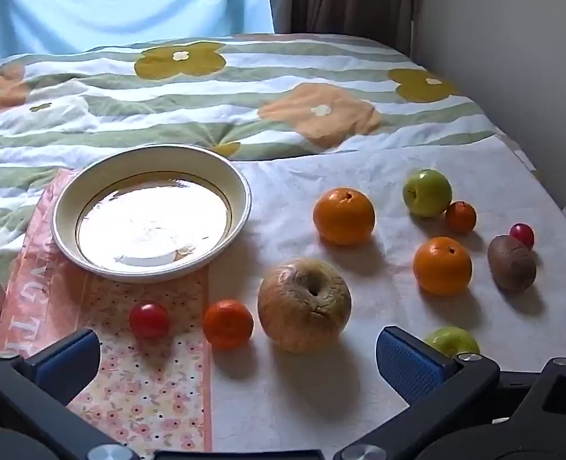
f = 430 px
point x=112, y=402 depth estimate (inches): 11.2
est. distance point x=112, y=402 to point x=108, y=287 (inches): 4.6
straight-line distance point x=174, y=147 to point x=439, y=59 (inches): 50.4
